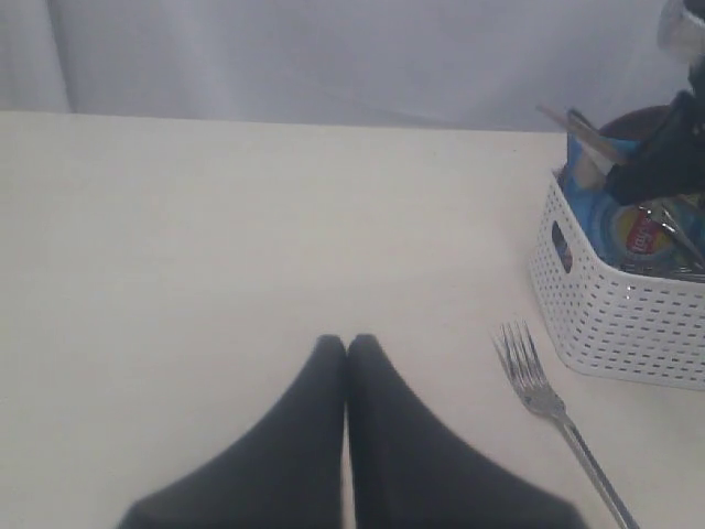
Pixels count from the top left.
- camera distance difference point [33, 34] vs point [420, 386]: 32 centimeters.
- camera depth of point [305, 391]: 9 centimeters.
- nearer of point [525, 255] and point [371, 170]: Point [525, 255].
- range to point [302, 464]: 7 centimeters.
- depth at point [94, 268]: 40 centimeters.
